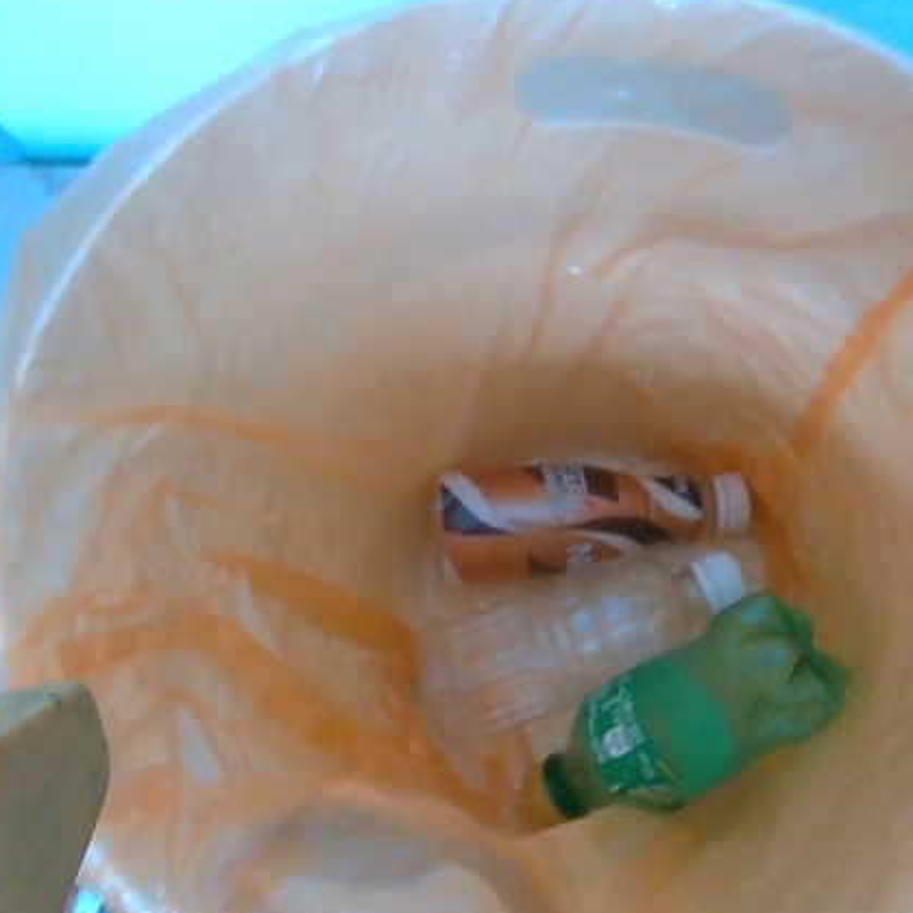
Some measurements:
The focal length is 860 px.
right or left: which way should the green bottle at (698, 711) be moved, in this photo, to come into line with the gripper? left
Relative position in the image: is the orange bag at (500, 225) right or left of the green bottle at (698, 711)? left
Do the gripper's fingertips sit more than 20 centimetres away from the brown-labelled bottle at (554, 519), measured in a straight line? Yep
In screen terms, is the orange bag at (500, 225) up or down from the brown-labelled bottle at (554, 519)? up
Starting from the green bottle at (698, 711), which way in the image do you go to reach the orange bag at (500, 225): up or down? up
